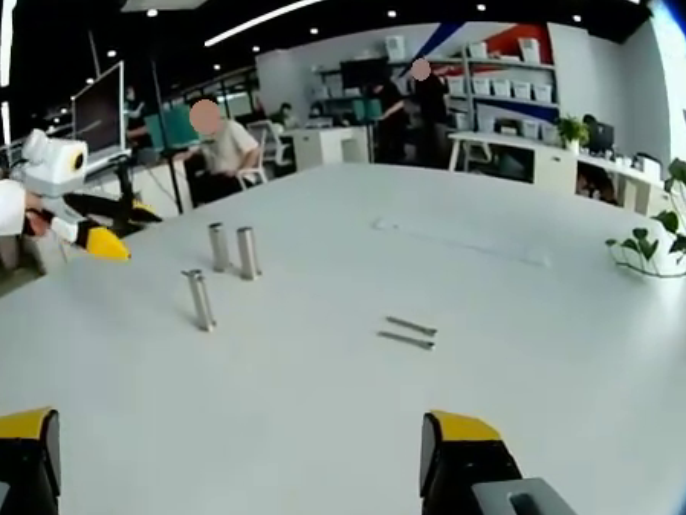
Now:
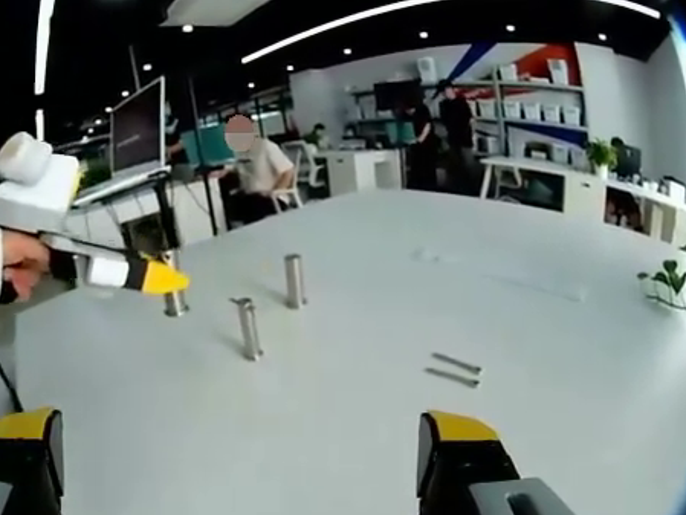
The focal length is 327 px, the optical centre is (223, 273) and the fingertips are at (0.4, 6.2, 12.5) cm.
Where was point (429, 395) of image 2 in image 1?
[385, 359]
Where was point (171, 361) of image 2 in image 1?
[128, 335]
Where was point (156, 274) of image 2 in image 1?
[99, 238]
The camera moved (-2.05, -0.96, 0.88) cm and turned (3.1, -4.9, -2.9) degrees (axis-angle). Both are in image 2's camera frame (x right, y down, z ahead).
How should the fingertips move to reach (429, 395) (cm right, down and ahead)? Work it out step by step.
Match in image 1: (385, 359)
Lens distortion: too large to triangulate
Depth by eye ≈ 21.0 cm
Right of the camera ≈ 16.6 cm
Down from the camera ≈ 9.8 cm
Offset = (right, down, depth) - fingertips = (16.6, 9.8, 21.0) - (0.4, 6.2, 12.5) = (16.2, 3.6, 8.5) cm
Between the fingers? no
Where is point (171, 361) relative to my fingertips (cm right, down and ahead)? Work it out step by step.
Match in image 1: (128, 335)
Lens distortion: too large to triangulate
Depth by eye ≈ 32.8 cm
Right of the camera ≈ -5.3 cm
Down from the camera ≈ 9.1 cm
Offset = (right, down, depth) - fingertips = (-5.3, 9.1, 32.8) - (0.4, 6.2, 12.5) = (-5.7, 2.9, 20.3) cm
Between the fingers? no
